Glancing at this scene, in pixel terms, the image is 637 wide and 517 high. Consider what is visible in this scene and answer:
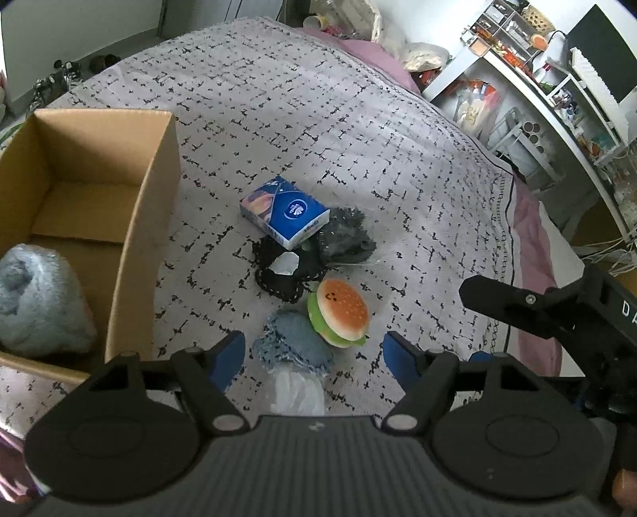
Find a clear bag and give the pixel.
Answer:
(298,392)

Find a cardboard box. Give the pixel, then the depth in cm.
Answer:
(147, 223), 16.6 cm

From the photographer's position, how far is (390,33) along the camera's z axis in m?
0.664

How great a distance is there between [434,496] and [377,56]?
32.72 inches

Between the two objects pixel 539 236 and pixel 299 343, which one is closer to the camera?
pixel 299 343

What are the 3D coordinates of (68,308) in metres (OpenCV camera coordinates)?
(-0.160, 0.028, 0.141)

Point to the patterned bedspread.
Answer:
(319,119)

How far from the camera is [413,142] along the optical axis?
1.486 ft

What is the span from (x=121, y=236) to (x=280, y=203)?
5.78 inches

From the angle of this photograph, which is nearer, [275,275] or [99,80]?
[275,275]

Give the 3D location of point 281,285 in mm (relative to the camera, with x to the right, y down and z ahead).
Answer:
(-26, 16, 232)

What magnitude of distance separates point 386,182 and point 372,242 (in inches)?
5.05

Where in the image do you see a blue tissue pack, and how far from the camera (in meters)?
(285, 213), 0.255 meters

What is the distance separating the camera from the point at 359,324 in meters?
0.222

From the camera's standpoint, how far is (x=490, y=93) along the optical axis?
0.735m

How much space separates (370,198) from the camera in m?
0.340

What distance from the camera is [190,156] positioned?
0.951 ft

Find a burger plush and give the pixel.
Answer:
(343, 312)

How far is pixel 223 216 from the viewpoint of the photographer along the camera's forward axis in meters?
0.271

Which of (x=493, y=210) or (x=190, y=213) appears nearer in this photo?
(x=190, y=213)

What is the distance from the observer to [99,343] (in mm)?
173

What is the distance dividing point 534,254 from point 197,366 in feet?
1.987
